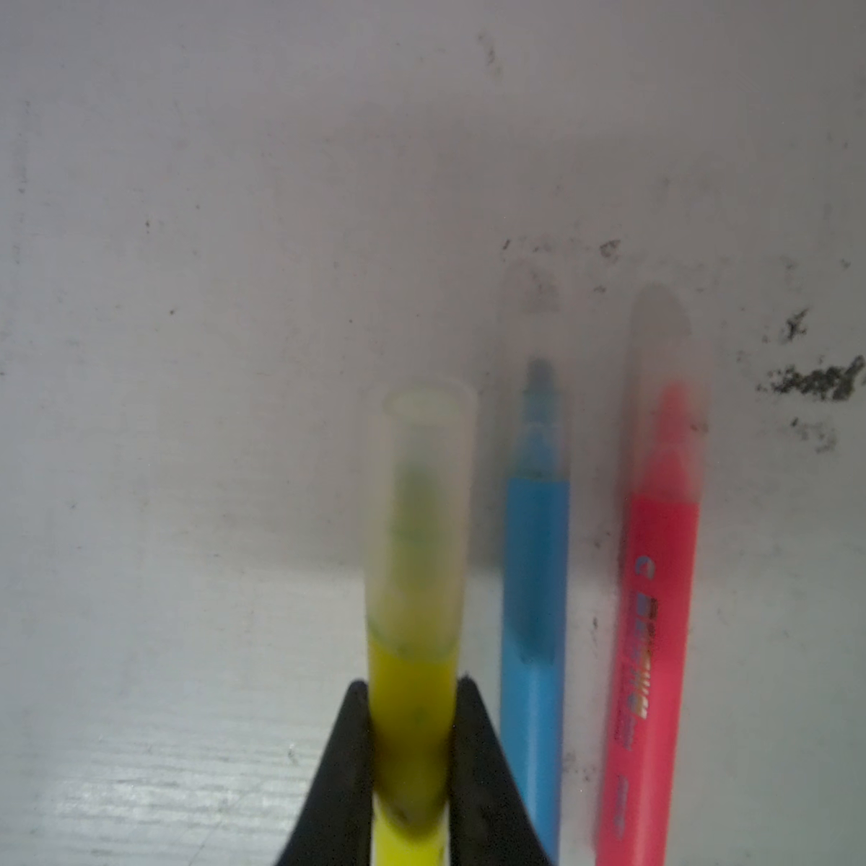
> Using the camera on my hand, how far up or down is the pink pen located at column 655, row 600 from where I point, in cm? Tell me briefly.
That's 0.2 centimetres up, gripper frame.
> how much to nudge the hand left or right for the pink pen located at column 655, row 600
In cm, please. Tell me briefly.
5.8 centimetres to the right or so.
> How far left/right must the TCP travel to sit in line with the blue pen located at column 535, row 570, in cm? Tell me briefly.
Something like 3.0 centimetres to the right.
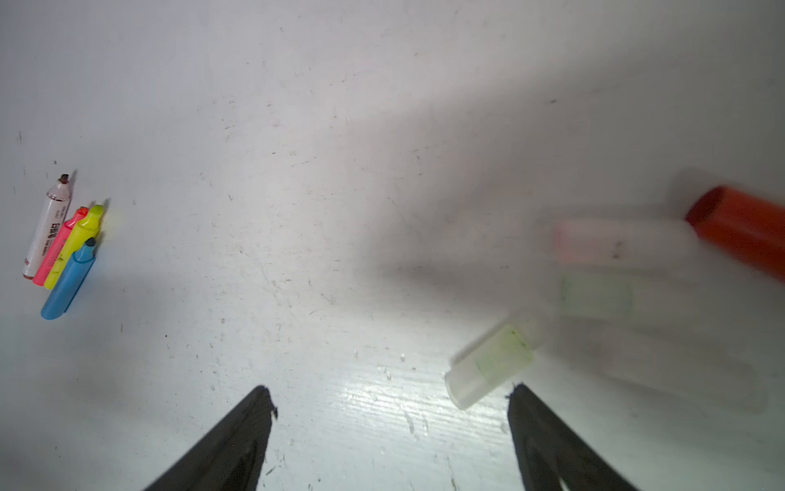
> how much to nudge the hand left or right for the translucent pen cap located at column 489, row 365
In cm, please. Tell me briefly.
4.4 centimetres to the right or so.
